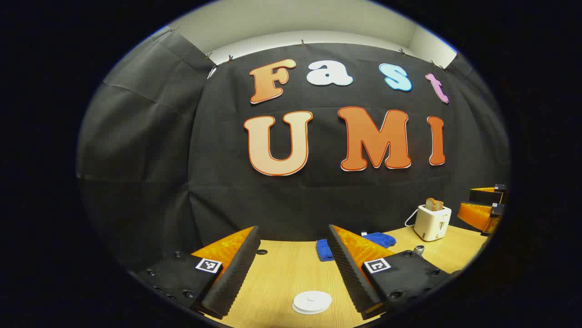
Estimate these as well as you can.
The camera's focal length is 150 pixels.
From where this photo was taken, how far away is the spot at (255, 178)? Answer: From the lens, the spot at (255, 178) is about 658 mm away.
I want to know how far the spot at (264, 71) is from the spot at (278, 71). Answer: The segment joining the spot at (264, 71) and the spot at (278, 71) has a length of 88 mm.
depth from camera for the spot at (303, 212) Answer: The camera's distance to the spot at (303, 212) comes out to 631 mm.
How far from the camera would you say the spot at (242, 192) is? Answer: From the viewpoint of this photo, the spot at (242, 192) is 662 mm away.
